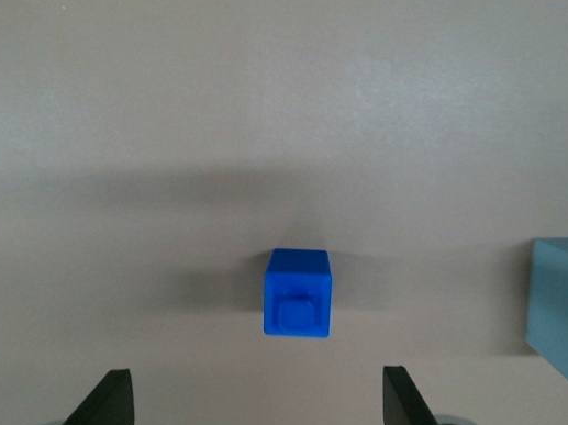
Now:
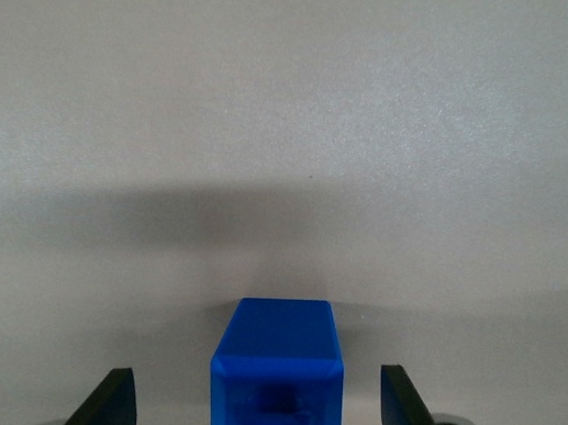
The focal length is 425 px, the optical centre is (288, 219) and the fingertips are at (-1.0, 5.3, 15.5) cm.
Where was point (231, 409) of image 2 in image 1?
[276, 296]
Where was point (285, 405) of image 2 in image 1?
[302, 296]
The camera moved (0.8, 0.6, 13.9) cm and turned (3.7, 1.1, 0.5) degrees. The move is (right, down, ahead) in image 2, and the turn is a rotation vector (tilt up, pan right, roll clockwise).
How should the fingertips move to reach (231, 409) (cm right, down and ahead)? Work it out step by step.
Same point in image 1: (276, 296)
Lens distortion: small
Corrected for the turn = (276, 296) rotated by (-3.7, -1.1, -0.5) degrees = (268, 325)
Disparity in y = 325 - 409 = -84 px
Pixels from centre = 325 - 219 = 106 px
Depth = (focal length × move down - pixels from centre × move ahead) / disparity = (425 × 0.6 - 106 × 13.9) / (-84) = (255 - 1473.4) / (-84) = -1218.4 / (-84) = 14.5 cm
Right of the camera = (x - centre x) × depth / focal length = (231 - 288) × 14.5 / 425 = -1.9 cm
Down from the camera = (y - centre y) × depth / focal length = (409 - 219) × 14.5 / 425 = 6.5 cm
Offset = (right, down, depth) - fingertips = (-1.9, 6.5, 14.5) - (-1.0, 5.3, 15.5) = (-0.9, 1.2, -1.0) cm
Would closing now pinch that exact spot? maybe
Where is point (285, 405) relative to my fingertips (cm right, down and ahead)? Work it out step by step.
Same point in image 1: (302, 296)
Lens distortion: small
Corrected for the turn = (302, 296) rotated by (-3.7, -1.1, -0.5) degrees = (295, 325)
Disparity in y = 325 - 405 = -80 px
Pixels from centre = 325 - 219 = 106 px
Depth = (focal length × move down - pixels from centre × move ahead) / disparity = (425 × 0.6 - 106 × 13.9) / (-80) = (255 - 1473.4) / (-80) = -1218.4 / (-80) = 15.2 cm
Right of the camera = (x - centre x) × depth / focal length = (285 - 288) × 15.2 / 425 = -0.1 cm
Down from the camera = (y - centre y) × depth / focal length = (405 - 219) × 15.2 / 425 = 6.7 cm
Offset = (right, down, depth) - fingertips = (-0.1, 6.7, 15.2) - (-1.0, 5.3, 15.5) = (0.9, 1.4, -0.3) cm
Would closing now pinch that exact spot? maybe
